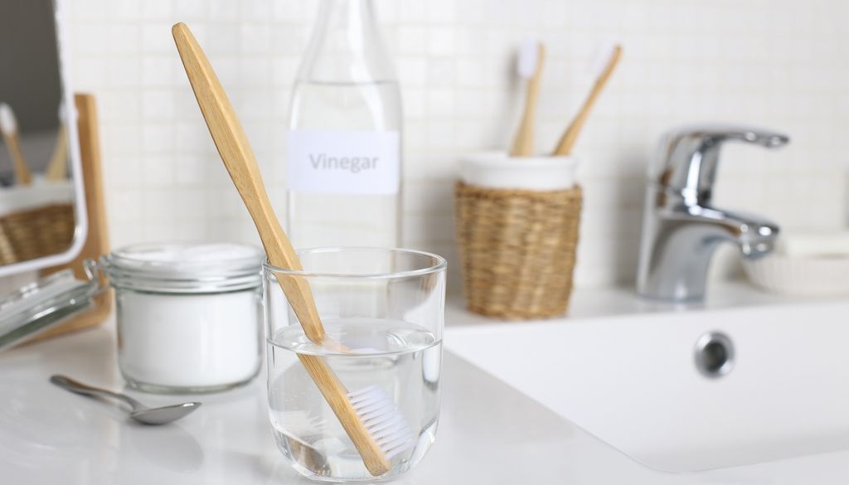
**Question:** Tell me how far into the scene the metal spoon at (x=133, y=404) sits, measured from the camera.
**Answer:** About 69.4cm

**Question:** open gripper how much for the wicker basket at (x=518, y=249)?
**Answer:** About 8.2cm

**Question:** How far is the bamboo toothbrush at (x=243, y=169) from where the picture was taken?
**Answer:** About 60.0cm

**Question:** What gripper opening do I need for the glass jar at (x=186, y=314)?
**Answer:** About 9.2cm

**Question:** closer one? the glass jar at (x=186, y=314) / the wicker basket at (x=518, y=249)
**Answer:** The glass jar

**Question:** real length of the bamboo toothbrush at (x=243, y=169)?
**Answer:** About 20.4cm

